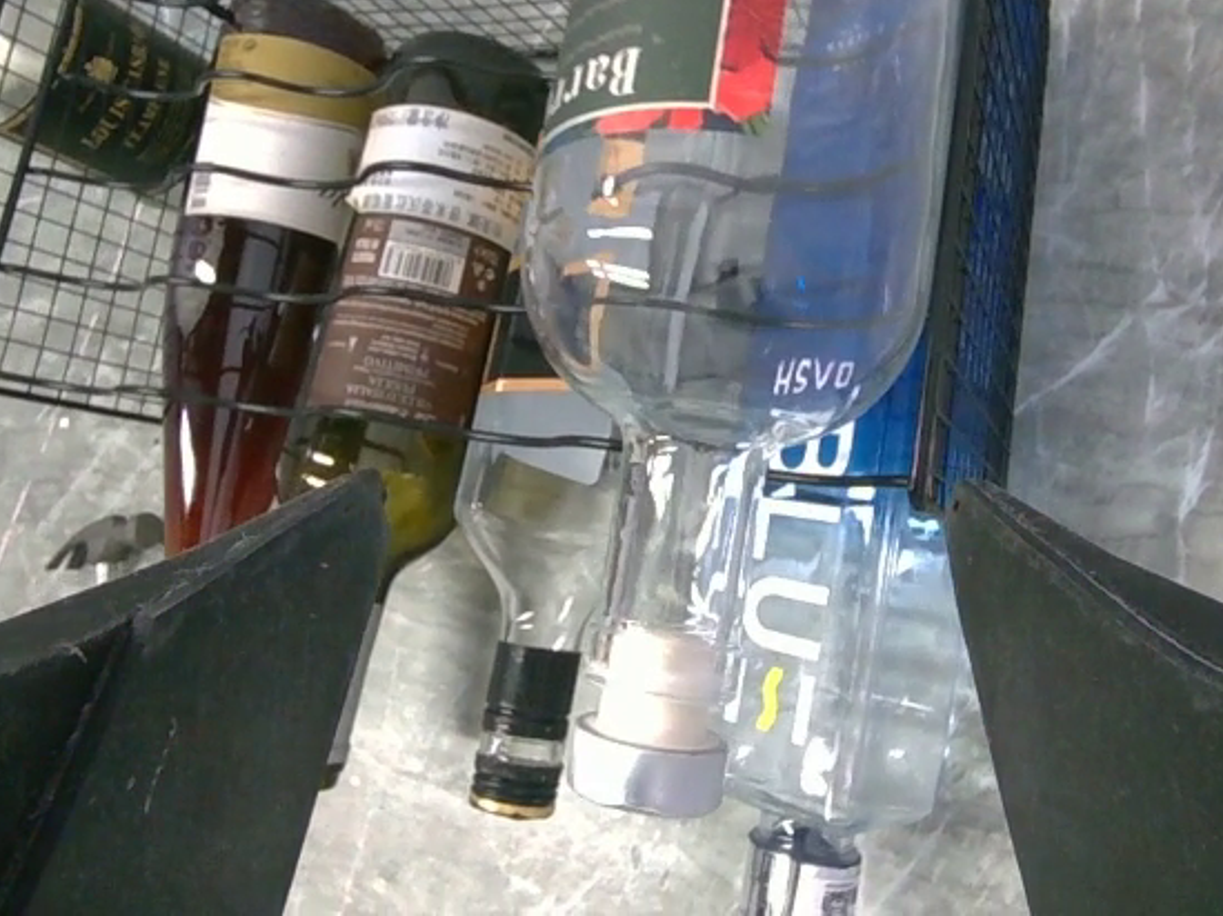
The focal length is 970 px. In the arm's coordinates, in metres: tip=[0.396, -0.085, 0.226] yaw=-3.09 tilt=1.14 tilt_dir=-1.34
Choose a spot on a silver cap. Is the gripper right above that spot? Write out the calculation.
Silver cap: at (630, 777)
Where the gripper would land: (856, 548)
Error right in the image ~ -0.027 m
Error up in the image ~ -0.050 m
Image right, in the arm's axes = (cos(yaw), sin(yaw)) = (cos(-3.09), sin(-3.09)) = (-0.999, -0.052)
Image up, in the arm's axes = (-sin(yaw), cos(yaw)) = (0.052, -0.999)
Move = error right * image right + error up * image up = -0.027 * (-0.999, -0.052) + (-0.050) * (0.052, -0.999) = (0.024, 0.051) m
Goal = tip + move = (0.396, -0.085) + (0.024, 0.051) = (0.420, -0.034) m
Length of the move = sqrt(0.024**2 + 0.051**2) = 0.056 m
Lined up (within 0.02 m)? 0.056 >= 0.02, so no
